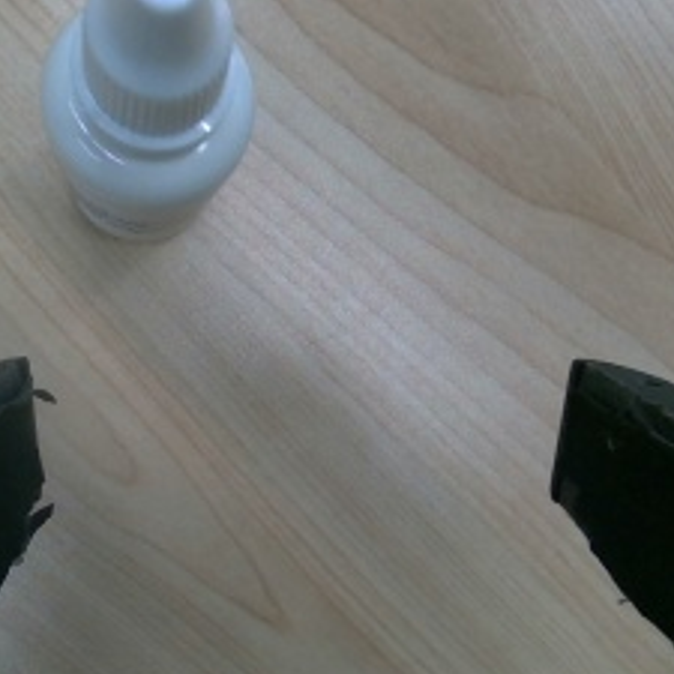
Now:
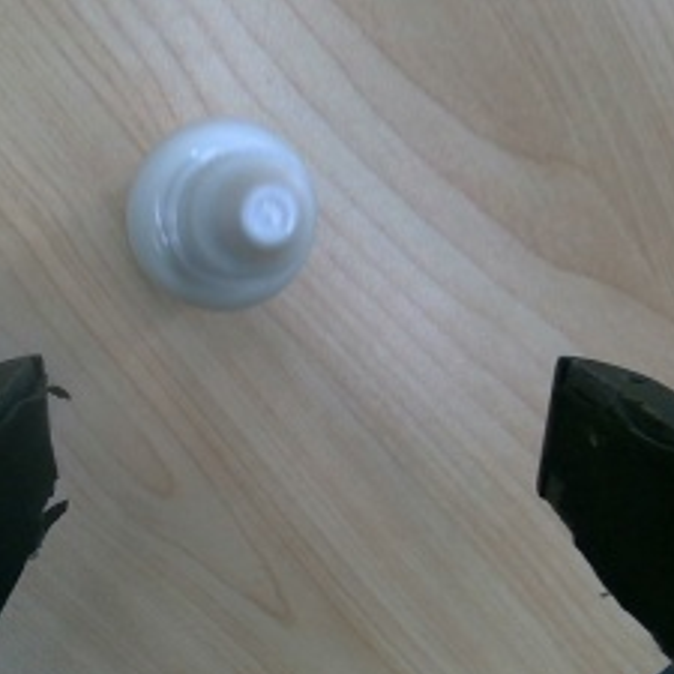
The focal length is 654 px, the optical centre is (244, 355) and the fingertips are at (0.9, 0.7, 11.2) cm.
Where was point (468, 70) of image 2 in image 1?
[416, 4]
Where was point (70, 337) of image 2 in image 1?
[11, 305]
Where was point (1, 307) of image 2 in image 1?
out of view
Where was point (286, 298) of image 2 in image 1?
[243, 249]
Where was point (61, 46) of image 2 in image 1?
out of view
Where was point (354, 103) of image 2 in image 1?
[302, 44]
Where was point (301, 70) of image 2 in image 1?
[242, 13]
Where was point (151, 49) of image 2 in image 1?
out of view
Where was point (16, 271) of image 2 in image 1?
out of view
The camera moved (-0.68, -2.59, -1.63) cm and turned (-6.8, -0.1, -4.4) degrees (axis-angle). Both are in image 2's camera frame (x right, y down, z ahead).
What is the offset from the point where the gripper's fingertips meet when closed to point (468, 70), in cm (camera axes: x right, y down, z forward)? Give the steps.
In image 1: (416, 4)
Lens distortion: small
Without the rotation = (416, 4) rotated by (6.8, 0.1, 4.4) degrees = (462, -88)
Disparity in y = -88 - 70 = -158 px
Pixels from centre = -88 - 355 = -443 px
Depth = (focal length * move down - pixels from centre * move ahead) / disparity = (654 * (-2.59) - (-443) * (-1.63)) / (-158) = (-1693.86 - 722.09) / (-158) = -2415.95 / (-158) = 15.3 cm
Right of the camera = (x - centre x) * depth / focal length = (468 - 244) * 15.3 / 654 = 5.2 cm
Down from the camera = (y - centre y) * depth / focal length = (70 - 355) * 15.3 / 654 = -6.7 cm
From the fingertips = (right, down, depth) - fingertips = (5.2, -6.7, 15.3) - (0.9, 0.7, 11.2) = (4.3, -7.4, 4.1) cm
Is that point where the fingertips would close? no
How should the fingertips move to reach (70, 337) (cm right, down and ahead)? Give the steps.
In image 1: (11, 305)
Lens distortion: small
Without the rotation = (11, 305) rotated by (6.8, 0.1, 4.4) degrees = (16, 208)
Disparity in y = 208 - 337 = -129 px
Pixels from centre = 208 - 355 = -147 px
Depth = (focal length * move down - pixels from centre * move ahead) / disparity = (654 * (-2.59) - (-147) * (-1.63)) / (-129) = (-1693.86 - 239.61) / (-129) = -1933.47 / (-129) = 15.0 cm
Right of the camera = (x - centre x) * depth / focal length = (70 - 244) * 15.0 / 654 = -4.0 cm
Down from the camera = (y - centre y) * depth / focal length = (337 - 355) * 15.0 / 654 = -0.4 cm
From the fingertips = (right, down, depth) - fingertips = (-4.0, -0.4, 15.0) - (0.9, 0.7, 11.2) = (-4.9, -1.1, 3.8) cm
Is that point where the fingertips would close? no
